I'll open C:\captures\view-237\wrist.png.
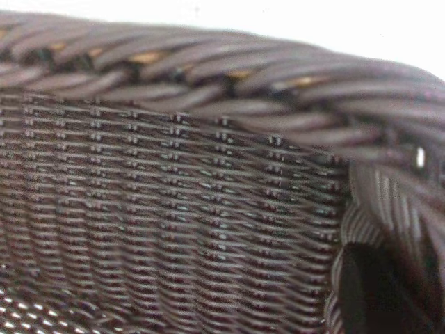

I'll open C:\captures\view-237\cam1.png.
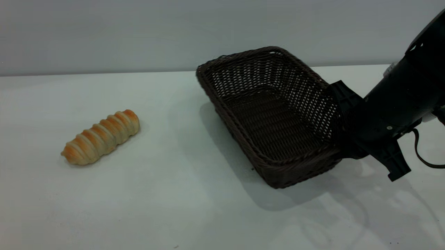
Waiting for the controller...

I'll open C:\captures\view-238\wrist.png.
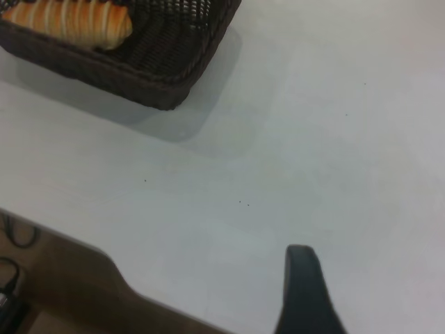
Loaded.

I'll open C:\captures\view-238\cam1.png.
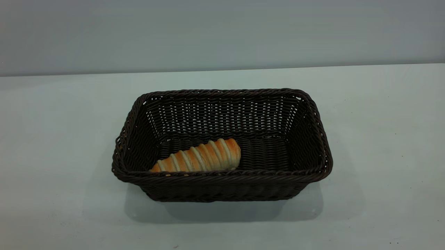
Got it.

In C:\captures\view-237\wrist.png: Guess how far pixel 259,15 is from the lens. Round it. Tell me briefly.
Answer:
From where the picture was taken, pixel 259,15 is about 7 inches away.
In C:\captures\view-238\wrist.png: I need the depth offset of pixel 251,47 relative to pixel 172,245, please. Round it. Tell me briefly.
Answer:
Compared with pixel 172,245, pixel 251,47 is farther from the lens by 5 inches.
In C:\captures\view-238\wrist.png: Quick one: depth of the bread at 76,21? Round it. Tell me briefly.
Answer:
The camera is separated from the bread at 76,21 by 19 inches.
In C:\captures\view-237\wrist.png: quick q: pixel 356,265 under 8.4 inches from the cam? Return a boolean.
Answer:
True
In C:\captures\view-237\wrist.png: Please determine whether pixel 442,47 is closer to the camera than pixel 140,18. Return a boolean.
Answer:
True
